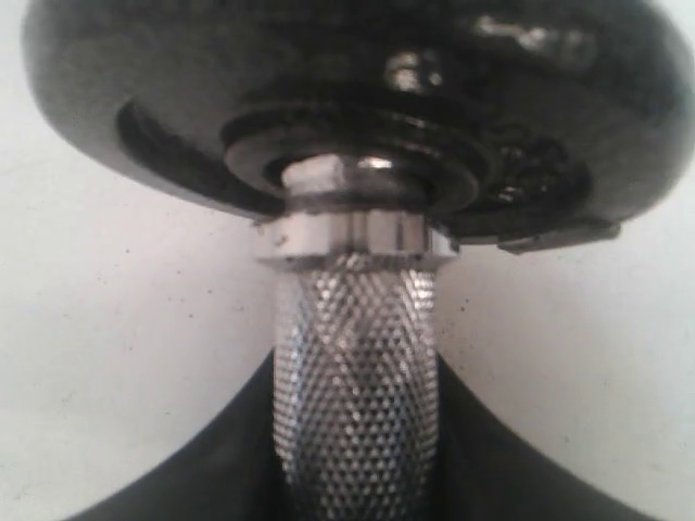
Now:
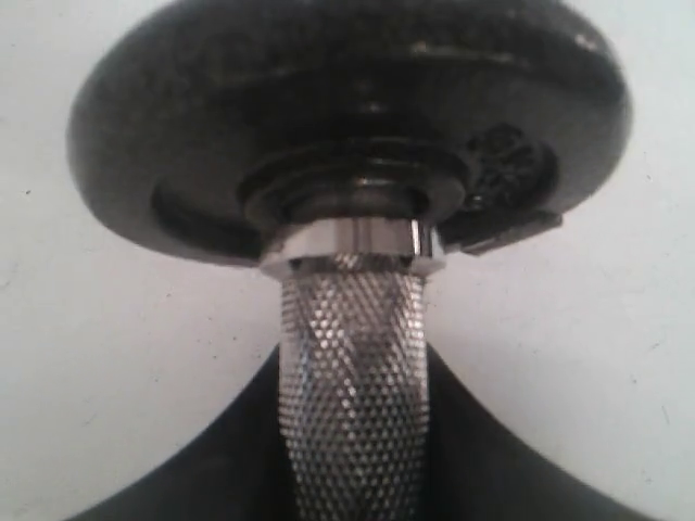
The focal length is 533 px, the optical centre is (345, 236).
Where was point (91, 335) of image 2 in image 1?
[34, 277]
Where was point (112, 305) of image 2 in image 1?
[50, 238]
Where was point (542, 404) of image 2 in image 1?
[594, 303]
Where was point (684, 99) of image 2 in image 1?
out of view
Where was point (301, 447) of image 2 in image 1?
moved
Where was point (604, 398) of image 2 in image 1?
[679, 288]
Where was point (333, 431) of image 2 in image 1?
moved
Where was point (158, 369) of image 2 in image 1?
[116, 308]
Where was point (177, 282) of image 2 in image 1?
[120, 201]
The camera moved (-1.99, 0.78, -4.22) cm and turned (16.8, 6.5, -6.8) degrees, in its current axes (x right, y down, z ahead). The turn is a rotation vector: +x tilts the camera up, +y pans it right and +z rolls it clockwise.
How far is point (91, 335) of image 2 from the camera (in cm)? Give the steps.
Match in image 1: (34, 277)
Lens distortion: small
Corrected for the turn = (34, 277) rotated by (-16.8, -6.5, 6.8) degrees = (-89, 405)
Parallax in x = -89 - 91 = -180 px
Pixels from centre = -89 - 345 = -434 px
Depth = (focal length * move right - pixels from centre * move ahead) / parallax = (533 * (-1.99) - (-434) * (-4.22)) / (-180) = (-1060.67 - 1831.48) / (-180) = -2892.15 / (-180) = 16.1 cm
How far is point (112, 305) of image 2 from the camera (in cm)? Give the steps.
Match in image 1: (50, 238)
Lens distortion: small
Corrected for the turn = (50, 238) rotated by (-16.8, -6.5, 6.8) degrees = (-56, 361)
Parallax in x = -56 - 112 = -168 px
Pixels from centre = -56 - 345 = -401 px
Depth = (focal length * move right - pixels from centre * move ahead) / parallax = (533 * (-1.99) - (-401) * (-4.22)) / (-168) = (-1060.67 - 1692.22) / (-168) = -2752.89 / (-168) = 16.4 cm
